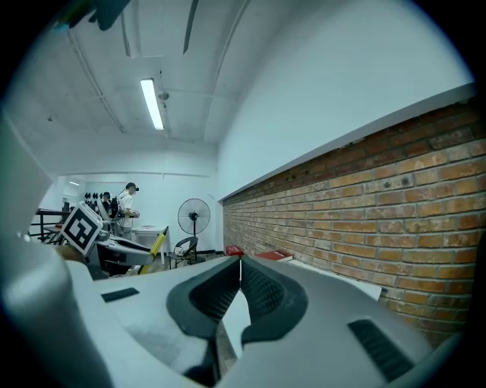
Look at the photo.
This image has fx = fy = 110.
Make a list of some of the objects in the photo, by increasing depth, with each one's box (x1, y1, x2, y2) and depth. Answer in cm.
1. red box: [255, 250, 293, 261]; 77.6 cm
2. red box: [226, 246, 244, 258]; 160.1 cm
3. black chair: [169, 236, 198, 269]; 165.4 cm
4. white table: [131, 226, 170, 264]; 194.1 cm
5. black standing fan: [178, 199, 210, 236]; 225.8 cm

